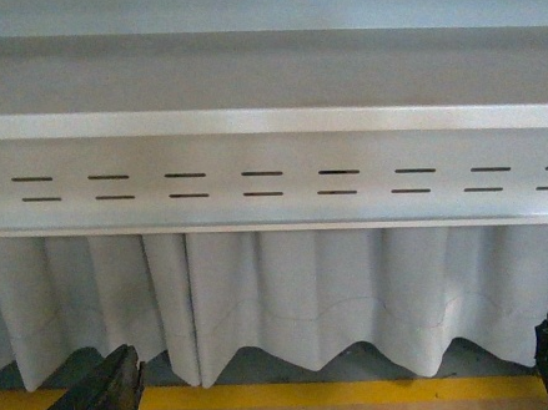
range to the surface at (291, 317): 722 mm
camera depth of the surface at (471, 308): 723 mm
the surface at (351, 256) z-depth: 730 mm
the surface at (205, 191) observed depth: 538 mm
